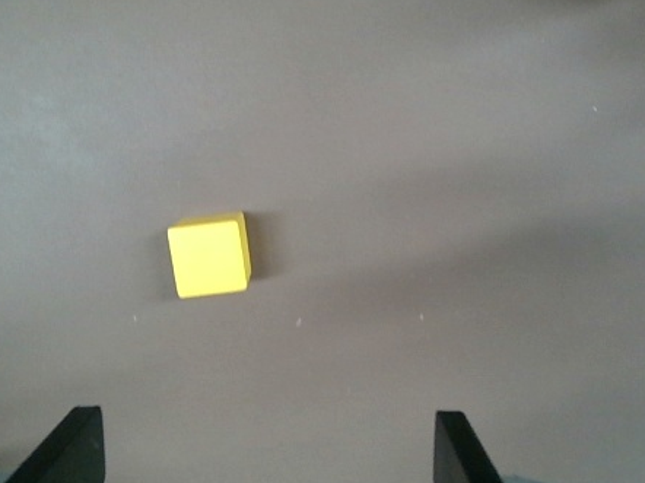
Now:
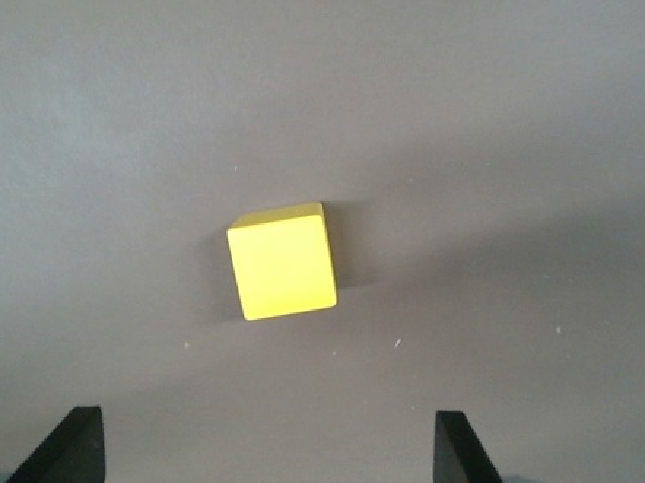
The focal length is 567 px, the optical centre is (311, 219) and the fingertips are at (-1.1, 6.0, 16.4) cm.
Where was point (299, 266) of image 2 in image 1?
[221, 259]
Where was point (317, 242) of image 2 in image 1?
[235, 242]
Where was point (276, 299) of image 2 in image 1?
[203, 284]
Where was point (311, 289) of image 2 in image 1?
[229, 277]
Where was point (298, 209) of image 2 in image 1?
[224, 216]
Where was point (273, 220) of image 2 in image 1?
[202, 223]
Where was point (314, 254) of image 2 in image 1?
[232, 251]
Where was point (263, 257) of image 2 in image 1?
[195, 252]
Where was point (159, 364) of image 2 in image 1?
[112, 333]
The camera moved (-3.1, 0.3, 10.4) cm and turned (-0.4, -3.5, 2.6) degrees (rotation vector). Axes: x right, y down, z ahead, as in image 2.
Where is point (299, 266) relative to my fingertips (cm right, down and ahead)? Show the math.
Match in image 1: (221, 259)
Lens distortion: small
Without the rotation = (221, 259) rotated by (0.4, 3.5, -2.6) degrees = (258, 258)
Shift in x = 258 - 299 = -41 px
Pixels from centre = 258 - 311 = -53 px
Depth = (focal length * move right - pixels from centre * move ahead) / shift = (567 * (-3.1) - (-53) * 10.4) / (-41) = (-1757.7 - (-551.2)) / (-41) = -1206.5 / (-41) = 29.4 cm
Right of the camera = (x - centre x) * depth / focal length = (299 - 311) * 29.4 / 567 = -0.6 cm
Down from the camera = (y - centre y) * depth / focal length = (266 - 219) * 29.4 / 567 = 2.4 cm
From the fingertips = (right, down, depth) - fingertips = (-0.6, 2.4, 29.4) - (-1.1, 6.0, 16.4) = (0.5, -3.6, 13.0) cm
Between the fingers? no
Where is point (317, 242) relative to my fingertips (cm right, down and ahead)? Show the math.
Match in image 1: (235, 242)
Lens distortion: small
Without the rotation = (235, 242) rotated by (0.4, 3.5, -2.6) degrees = (271, 241)
Shift in x = 271 - 317 = -46 px
Pixels from centre = 271 - 311 = -40 px
Depth = (focal length * move right - pixels from centre * move ahead) / shift = (567 * (-3.1) - (-40) * 10.4) / (-46) = (-1757.7 - (-416)) / (-46) = -1341.7 / (-46) = 29.2 cm
Right of the camera = (x - centre x) * depth / focal length = (317 - 311) * 29.2 / 567 = 0.3 cm
Down from the camera = (y - centre y) * depth / focal length = (242 - 219) * 29.2 / 567 = 1.2 cm
From the fingertips = (right, down, depth) - fingertips = (0.3, 1.2, 29.2) - (-1.1, 6.0, 16.4) = (1.4, -4.8, 12.8) cm
Between the fingers? no
